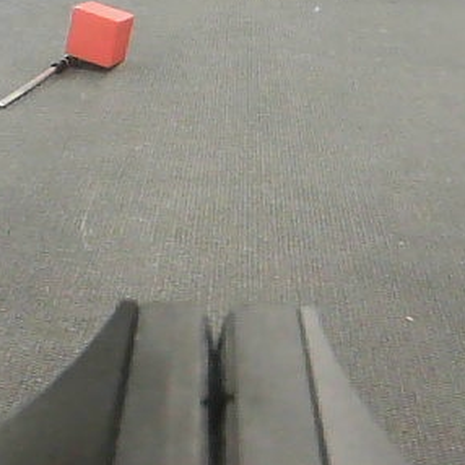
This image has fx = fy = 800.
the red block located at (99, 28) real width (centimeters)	4.4
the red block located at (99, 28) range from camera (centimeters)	57.5
